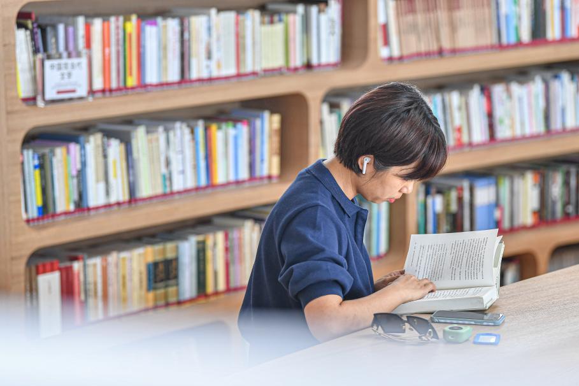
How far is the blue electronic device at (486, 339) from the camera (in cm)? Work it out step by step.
Opposite edges: (473, 338), (499, 339)
Physical size across the line of sight ≈ 5.5 cm
Size in the image = √((499 − 473)² + (339 − 338)²) = 26 px
Focal length ≈ 1940 px
Distance from the camera = focal length × physical size / size in the image = 1940 × 5.5 / 26 = 410.4 cm
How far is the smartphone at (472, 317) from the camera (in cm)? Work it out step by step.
Opposite edges: (431, 316), (504, 319)
Physical size across the line of sight ≈ 15.7 cm
Size in the image = √((504 − 431)² + (319 − 316)²) = 73 px
Distance from the camera = focal length × physical size / size in the image = 1940 × 15.7 / 73 = 417.2 cm
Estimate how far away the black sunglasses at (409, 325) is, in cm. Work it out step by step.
Opposite edges: (371, 324), (437, 331)
Physical size across the line of sight ≈ 13.9 cm
Size in the image = √((437 − 371)² + (331 − 324)²) = 66 px
Distance from the camera = focal length × physical size / size in the image = 1940 × 13.9 / 66 = 408.6 cm
